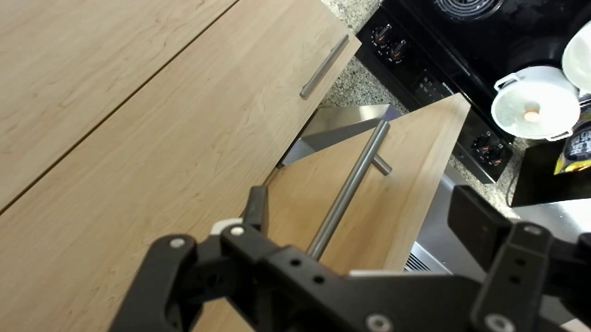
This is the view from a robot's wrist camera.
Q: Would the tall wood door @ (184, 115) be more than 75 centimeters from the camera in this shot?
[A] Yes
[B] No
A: B
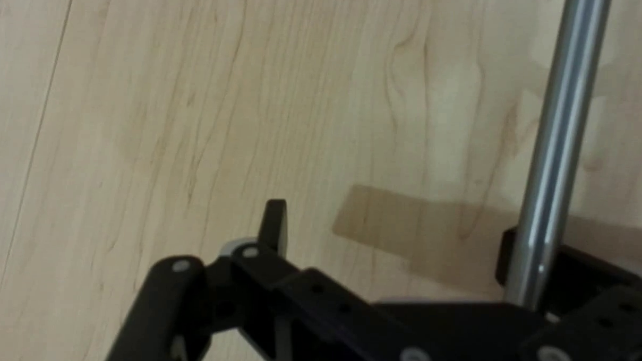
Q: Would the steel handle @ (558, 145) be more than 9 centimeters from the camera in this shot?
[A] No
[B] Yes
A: B
